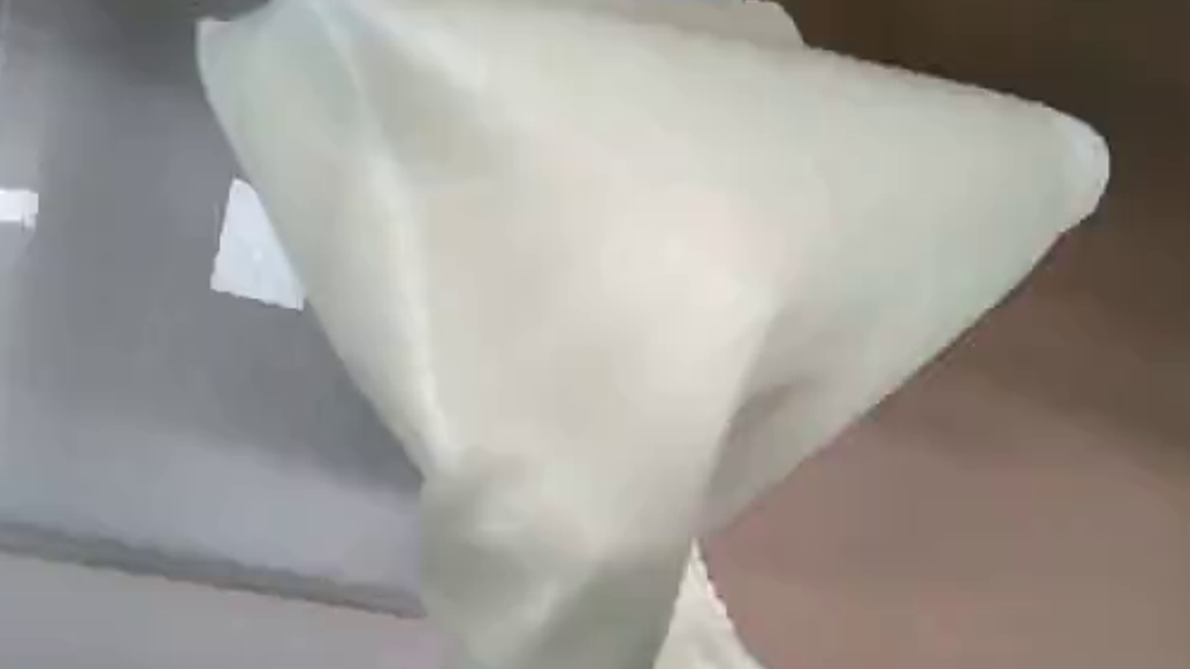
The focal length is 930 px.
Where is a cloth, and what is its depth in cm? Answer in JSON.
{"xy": [620, 244], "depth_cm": 12.2}
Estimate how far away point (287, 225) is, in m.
0.125
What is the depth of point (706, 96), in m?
0.127
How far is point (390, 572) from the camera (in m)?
0.421
